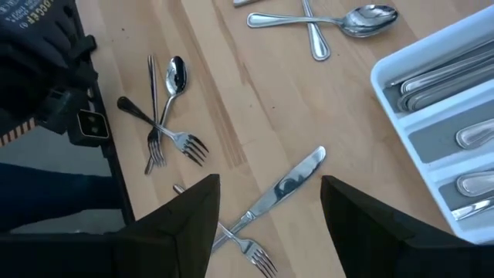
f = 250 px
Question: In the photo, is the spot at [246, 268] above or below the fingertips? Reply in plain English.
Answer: In the photo, the spot at [246, 268] is below the fingertips.

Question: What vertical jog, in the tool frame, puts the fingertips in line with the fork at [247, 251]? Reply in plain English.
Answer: You'd move 172 mm down.

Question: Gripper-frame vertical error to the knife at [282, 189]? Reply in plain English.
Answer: It's 102 mm down.

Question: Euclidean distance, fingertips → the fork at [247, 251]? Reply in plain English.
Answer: About 219 mm straight-line.

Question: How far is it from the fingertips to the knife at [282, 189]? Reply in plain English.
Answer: roughly 192 mm

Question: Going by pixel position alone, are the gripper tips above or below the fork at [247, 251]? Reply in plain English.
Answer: The gripper tips appear above the fork at [247, 251] in the image.

